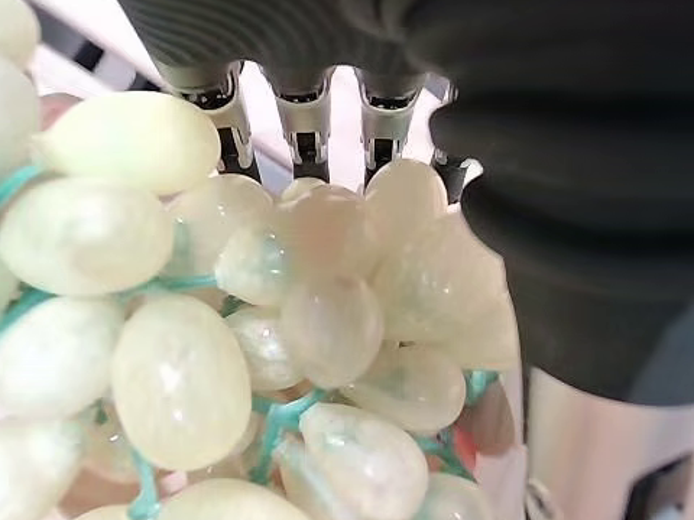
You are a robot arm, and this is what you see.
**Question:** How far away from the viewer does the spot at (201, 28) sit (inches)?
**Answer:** The camera is 3.1 in from the spot at (201, 28).

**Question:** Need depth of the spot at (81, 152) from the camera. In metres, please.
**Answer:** It's roughly 0.099 m from the lens.

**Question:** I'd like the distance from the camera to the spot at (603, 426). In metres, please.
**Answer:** Looks like 0.061 m.

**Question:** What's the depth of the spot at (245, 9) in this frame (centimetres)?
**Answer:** About 7.1 cm from the camera.

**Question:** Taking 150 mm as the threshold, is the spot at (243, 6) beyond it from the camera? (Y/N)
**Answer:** N

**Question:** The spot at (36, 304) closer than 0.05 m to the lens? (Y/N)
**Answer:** N

